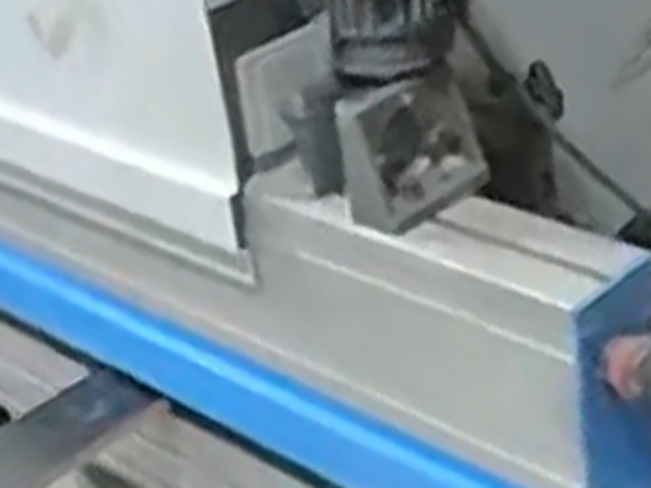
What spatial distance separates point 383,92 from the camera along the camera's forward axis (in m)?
0.933

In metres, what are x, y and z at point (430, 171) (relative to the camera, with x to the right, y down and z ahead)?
(0.071, -0.048, 0.964)

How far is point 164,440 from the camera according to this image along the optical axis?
1266mm

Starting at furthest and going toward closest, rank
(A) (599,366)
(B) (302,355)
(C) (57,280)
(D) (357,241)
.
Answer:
(C) (57,280) → (B) (302,355) → (D) (357,241) → (A) (599,366)

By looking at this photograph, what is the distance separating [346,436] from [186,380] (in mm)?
192

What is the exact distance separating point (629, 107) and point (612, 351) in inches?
20.76

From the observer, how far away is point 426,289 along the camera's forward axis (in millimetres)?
936

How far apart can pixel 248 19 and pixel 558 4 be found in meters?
0.343

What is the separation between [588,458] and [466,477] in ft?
0.349

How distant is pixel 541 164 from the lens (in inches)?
41.32

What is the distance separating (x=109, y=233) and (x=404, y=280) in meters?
0.299

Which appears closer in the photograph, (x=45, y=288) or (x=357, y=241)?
(x=357, y=241)

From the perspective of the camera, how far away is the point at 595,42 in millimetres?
1253

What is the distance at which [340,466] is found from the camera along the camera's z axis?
105.6cm

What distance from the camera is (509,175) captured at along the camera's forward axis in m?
1.041

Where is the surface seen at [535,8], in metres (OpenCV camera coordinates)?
(0.177, -0.198, 1.199)

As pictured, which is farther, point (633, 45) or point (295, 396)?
point (633, 45)

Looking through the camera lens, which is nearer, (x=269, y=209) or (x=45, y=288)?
(x=269, y=209)

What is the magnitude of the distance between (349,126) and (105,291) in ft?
1.245

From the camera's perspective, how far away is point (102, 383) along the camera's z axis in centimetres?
123.4

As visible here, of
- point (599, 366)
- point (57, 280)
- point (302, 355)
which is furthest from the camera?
point (57, 280)

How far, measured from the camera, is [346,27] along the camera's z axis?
909 millimetres

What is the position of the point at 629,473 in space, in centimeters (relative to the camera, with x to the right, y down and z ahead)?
(19.7, 14.9, 93.6)
